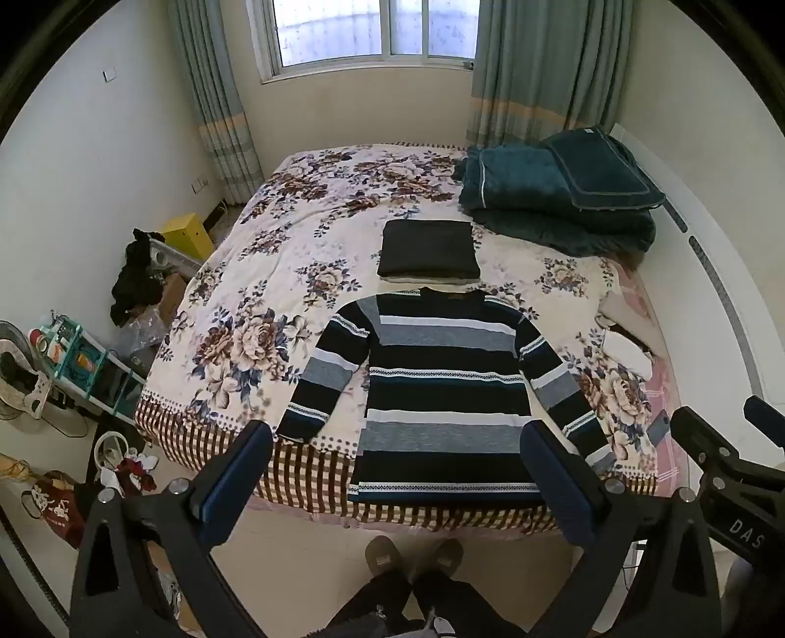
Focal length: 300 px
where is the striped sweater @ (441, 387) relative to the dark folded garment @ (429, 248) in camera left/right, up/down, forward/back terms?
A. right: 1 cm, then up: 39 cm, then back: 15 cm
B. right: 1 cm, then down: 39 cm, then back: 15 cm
B
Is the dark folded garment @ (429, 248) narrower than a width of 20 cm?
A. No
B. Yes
A
